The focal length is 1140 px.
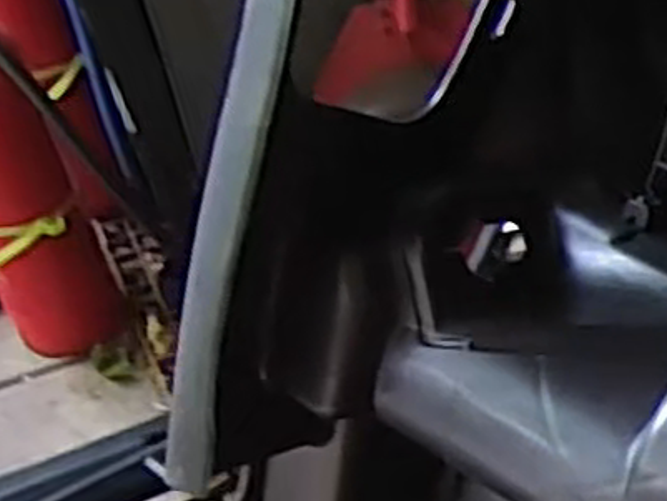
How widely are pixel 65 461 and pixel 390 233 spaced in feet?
2.306

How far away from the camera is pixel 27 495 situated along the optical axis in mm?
924

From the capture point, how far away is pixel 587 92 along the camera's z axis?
0.423m

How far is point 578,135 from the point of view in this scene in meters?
0.424

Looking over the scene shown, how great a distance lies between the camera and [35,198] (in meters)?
1.444

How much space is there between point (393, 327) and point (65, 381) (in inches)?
48.56

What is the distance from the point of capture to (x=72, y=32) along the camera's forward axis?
5.226ft

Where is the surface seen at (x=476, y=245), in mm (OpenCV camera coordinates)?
(46, -2, 366)

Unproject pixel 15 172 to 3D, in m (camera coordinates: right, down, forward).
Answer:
(-0.344, -0.083, 1.425)

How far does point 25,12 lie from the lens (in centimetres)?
156.7

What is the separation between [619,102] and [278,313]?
0.163 metres

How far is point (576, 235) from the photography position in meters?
0.389

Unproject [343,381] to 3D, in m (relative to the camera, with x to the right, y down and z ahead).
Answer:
(0.004, 0.041, 0.364)

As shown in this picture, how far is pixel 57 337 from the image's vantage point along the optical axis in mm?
1527

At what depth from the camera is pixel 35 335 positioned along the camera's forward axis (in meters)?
1.515
